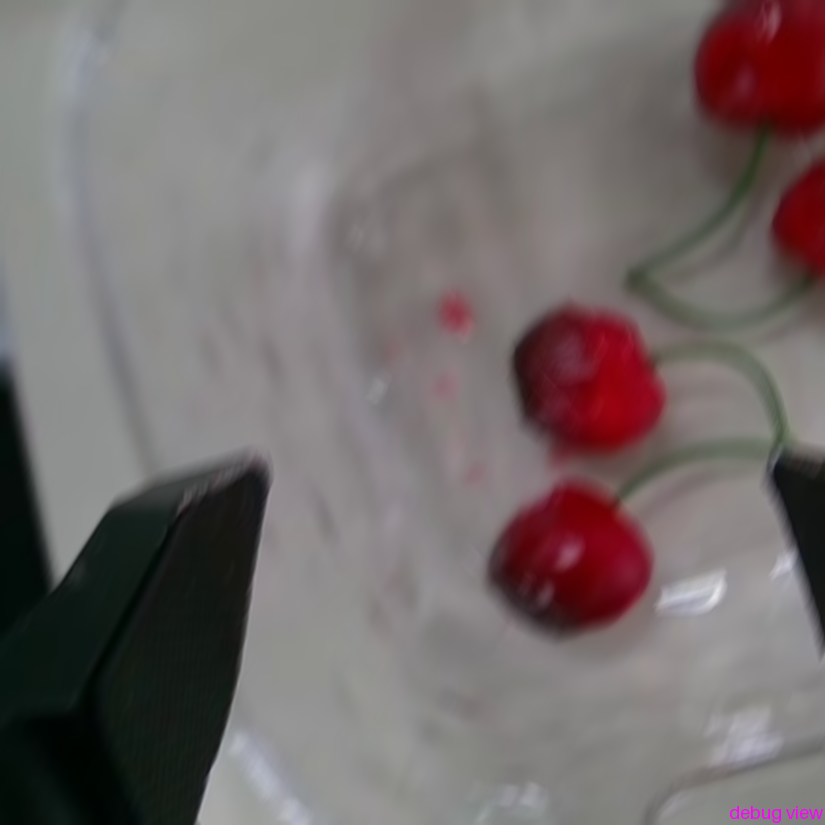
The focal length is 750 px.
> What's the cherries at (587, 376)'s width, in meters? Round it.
0.03m
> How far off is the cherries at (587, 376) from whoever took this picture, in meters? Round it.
0.15m
